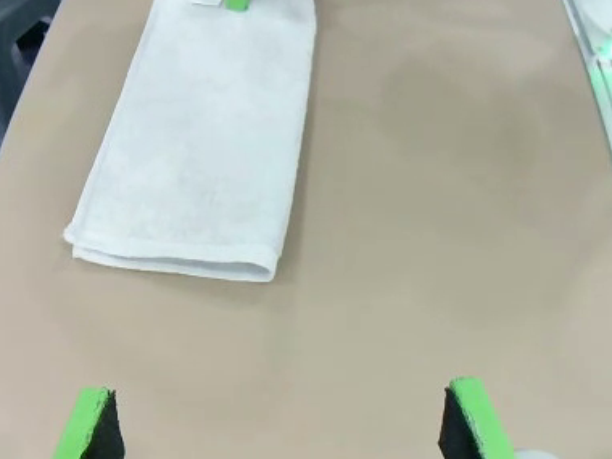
- Is point x=16, y=123 nearer to the point the photo was taken from than point x=593, y=371?
- no
- Give the 3D distance separating point x=593, y=371 and point x=456, y=160. (in cm)
- The 3D distance between point x=593, y=371 and point x=456, y=160 comes to 22.4 cm.
- Please report the distance between the lens and point x=456, y=160. (in cm)
- The image puts point x=456, y=160 at a depth of 52.3 cm.
- Tell me how far into the scene point x=136, y=253 sits, measured from the camera. (in cm)
- Seen from the camera, point x=136, y=253 lies at a depth of 44.8 cm.
- From where this photo was taken, how far away is point x=583, y=4, in cm?
- The depth at point x=583, y=4 is 83.9 cm.
- Given 80 cm, is point x=348, y=237 nearer the camera than that?
- yes
- How far is point x=128, y=263 from me, looking through this camera, in cm?
- The z-distance from the camera to point x=128, y=263 is 45.2 cm.
